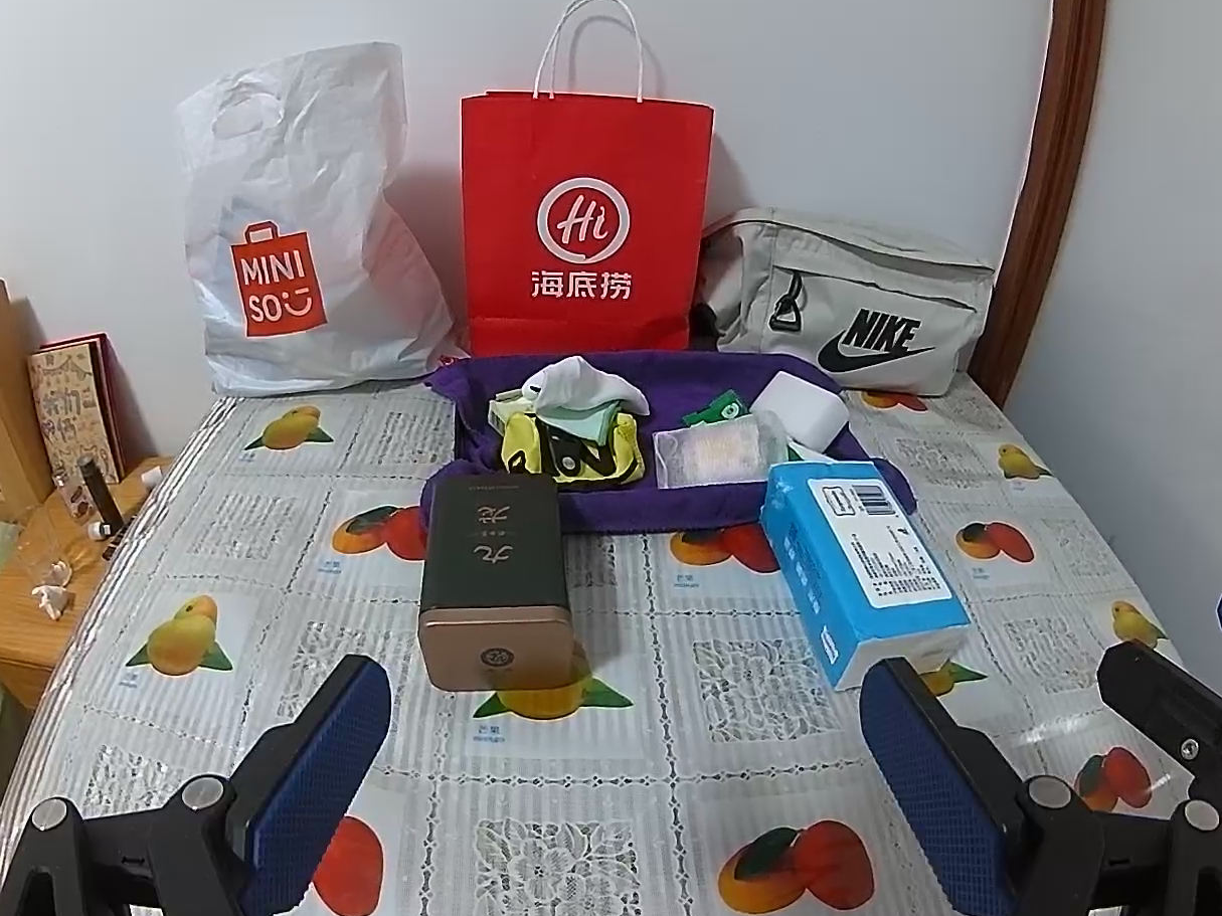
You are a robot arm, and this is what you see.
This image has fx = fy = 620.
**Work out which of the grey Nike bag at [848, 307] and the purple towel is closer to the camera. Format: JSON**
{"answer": "purple towel"}

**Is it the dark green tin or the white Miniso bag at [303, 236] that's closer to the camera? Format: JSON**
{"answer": "dark green tin"}

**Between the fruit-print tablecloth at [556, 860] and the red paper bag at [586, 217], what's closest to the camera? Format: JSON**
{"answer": "fruit-print tablecloth"}

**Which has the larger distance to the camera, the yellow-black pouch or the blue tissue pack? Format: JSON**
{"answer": "yellow-black pouch"}

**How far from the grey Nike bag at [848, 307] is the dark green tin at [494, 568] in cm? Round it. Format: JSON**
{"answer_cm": 46}

